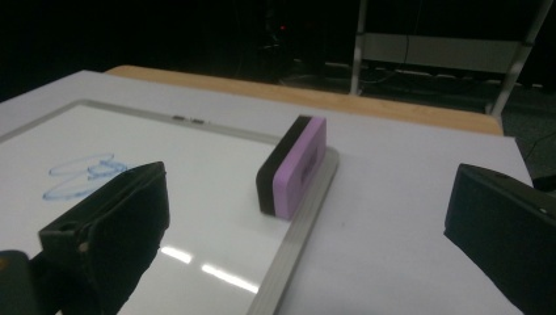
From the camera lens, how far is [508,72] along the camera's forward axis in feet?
4.446

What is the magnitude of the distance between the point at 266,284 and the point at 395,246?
0.112m

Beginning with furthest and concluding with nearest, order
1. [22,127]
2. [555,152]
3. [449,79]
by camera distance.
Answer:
[449,79] > [555,152] > [22,127]

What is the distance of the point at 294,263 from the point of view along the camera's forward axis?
22.1 centimetres

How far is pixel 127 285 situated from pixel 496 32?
69.07 inches

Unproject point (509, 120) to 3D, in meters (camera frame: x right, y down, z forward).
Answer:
(1.239, -0.203, 1.503)

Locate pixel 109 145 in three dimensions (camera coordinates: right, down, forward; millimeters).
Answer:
(-217, -17, 367)

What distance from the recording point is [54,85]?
0.570 m

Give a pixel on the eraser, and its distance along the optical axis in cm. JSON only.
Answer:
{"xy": [293, 166], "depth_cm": 23.9}

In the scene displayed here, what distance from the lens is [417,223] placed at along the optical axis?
10.03 inches

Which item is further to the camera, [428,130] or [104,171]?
[428,130]

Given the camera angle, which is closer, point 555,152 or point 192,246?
point 192,246

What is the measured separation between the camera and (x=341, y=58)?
72.06 inches

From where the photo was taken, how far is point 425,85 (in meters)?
1.847

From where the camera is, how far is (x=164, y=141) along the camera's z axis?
1.204 ft

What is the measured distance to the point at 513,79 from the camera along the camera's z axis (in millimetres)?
1353

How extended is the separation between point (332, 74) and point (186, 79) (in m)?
1.563

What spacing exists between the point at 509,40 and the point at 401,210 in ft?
5.047
